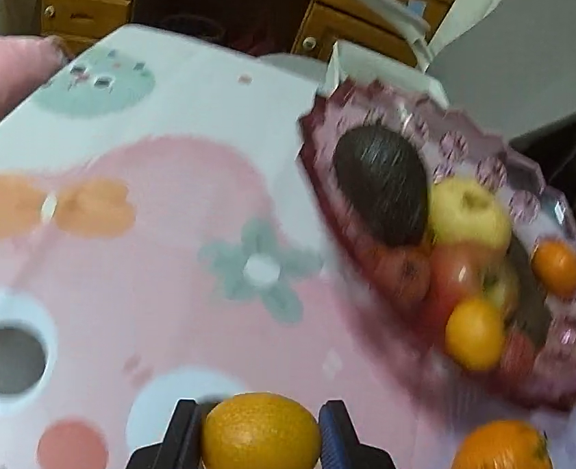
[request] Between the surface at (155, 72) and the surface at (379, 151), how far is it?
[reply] 236 mm
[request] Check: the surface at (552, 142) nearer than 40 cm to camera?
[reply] No
